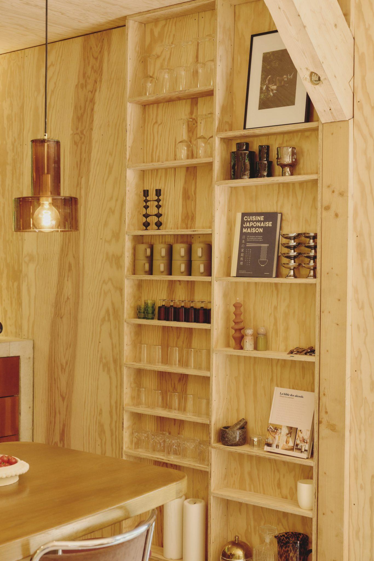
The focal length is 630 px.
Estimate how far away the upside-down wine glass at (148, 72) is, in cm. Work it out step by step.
Edges: (148, 54), (148, 95)
Real span ≈ 24.7 cm
Span in pixels = 95 - 54 = 41 px
Depth = focal length × real span / span in pixels = 630 × 24.7 / 41 = 379.5 cm
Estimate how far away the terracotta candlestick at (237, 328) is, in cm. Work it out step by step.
Edges: (237, 301), (237, 349)
Real span ≈ 26.1 cm
Span in pixels = 349 - 301 = 48 px
Depth = focal length × real span / span in pixels = 630 × 26.1 / 48 = 342.6 cm
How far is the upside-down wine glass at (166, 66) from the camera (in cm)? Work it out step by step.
Edges: (165, 44), (165, 93)
Real span ≈ 29.2 cm
Span in pixels = 93 - 44 = 49 px
Depth = focal length × real span / span in pixels = 630 × 29.2 / 49 = 375.4 cm
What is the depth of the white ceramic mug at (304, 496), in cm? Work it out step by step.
Edges: (305, 479), (305, 509)
Real span ≈ 15.4 cm
Span in pixels = 509 - 479 = 30 px
Depth = focal length × real span / span in pixels = 630 × 15.4 / 30 = 323.4 cm
